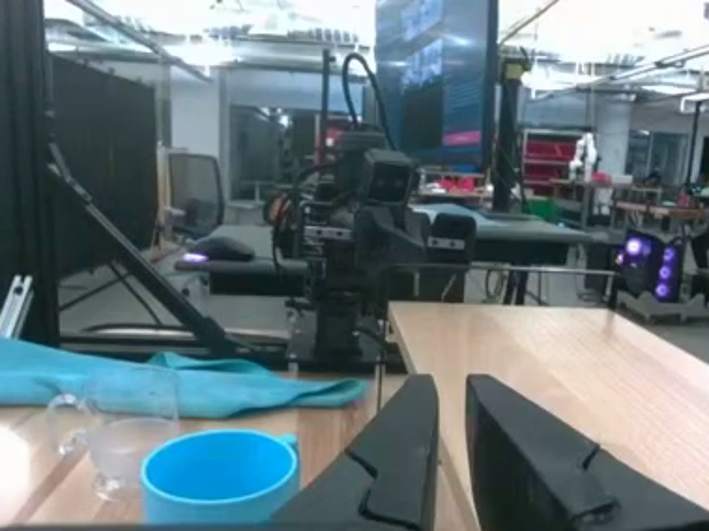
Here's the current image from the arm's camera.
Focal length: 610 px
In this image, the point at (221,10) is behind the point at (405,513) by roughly 493.8 centimeters.
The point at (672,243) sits 477.1 centimeters from the camera.
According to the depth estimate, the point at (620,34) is 519.9 centimeters from the camera.
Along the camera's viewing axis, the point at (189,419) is 61.0 centimeters out.
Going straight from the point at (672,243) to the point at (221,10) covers 409.3 centimeters.
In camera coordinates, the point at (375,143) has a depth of 66.8 centimeters.
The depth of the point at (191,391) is 64.4 centimeters.
